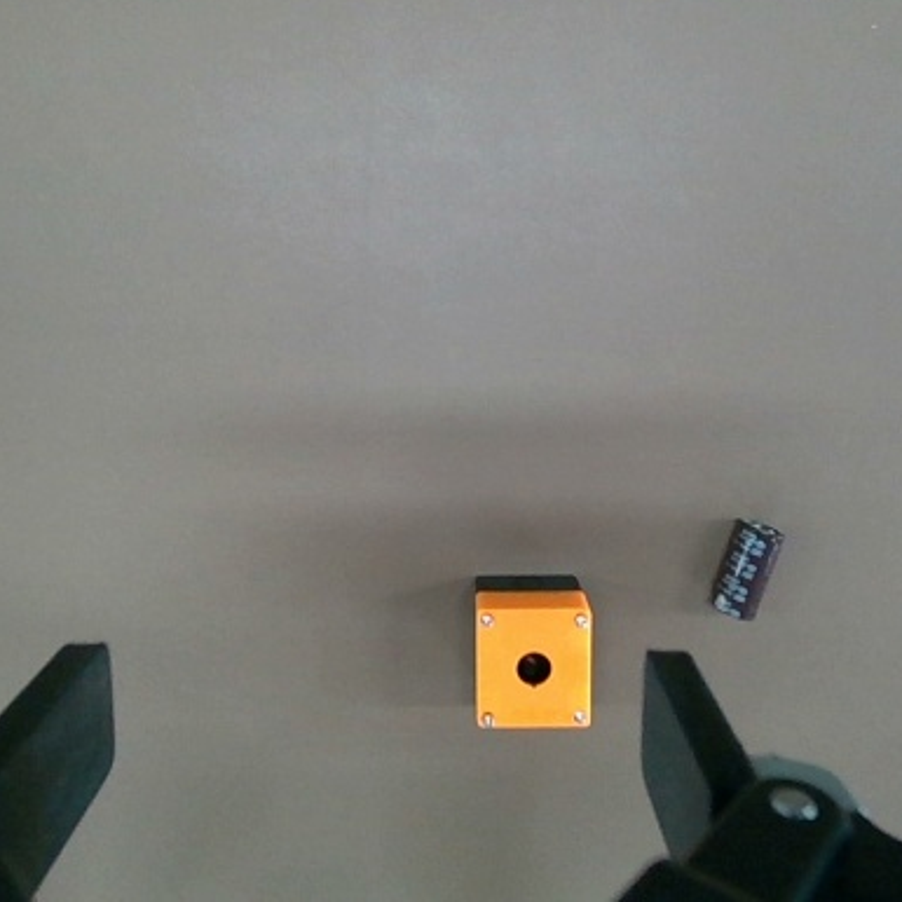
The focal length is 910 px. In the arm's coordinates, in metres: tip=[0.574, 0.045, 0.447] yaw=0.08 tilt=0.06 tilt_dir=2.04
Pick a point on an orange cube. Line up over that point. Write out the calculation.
Orange cube: pixel (535, 657)
Going straight down, the gripper lands at: (439, 391)
Gap right in the image ≈ 0.060 m
Gap up in the image ≈ -0.167 m
Image right, in the arm's axes = (cos(yaw), sin(yaw)) = (cos(0.08), sin(0.08)) = (0.997, 0.080)
Image up, in the arm's axes = (-sin(yaw), cos(yaw)) = (-0.080, 0.997)
Move = gap right * image right + gap up * image up = 0.060 * (0.997, 0.080) + (-0.167) * (-0.080, 0.997) = (0.073, -0.162) m
New position = tip + move = (0.574, 0.045) + (0.073, -0.162) = (0.647, -0.117) m
Distance to move = sqrt(0.073^2 + (-0.162)^2) = 0.178 m
Lined up already (within 0.02 m)? 0.178 >= 0.02, so no
